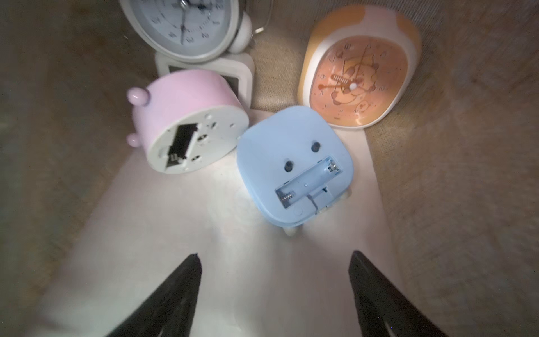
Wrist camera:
Which side of the photo is the orange cartoon clock at (363, 47) not on, left or right?
Answer: left
Which way, rightward or leftward in the camera's view, must the white round clock at (189, 29) be slid to knock into the orange cartoon clock at (363, 47)?
Answer: rightward
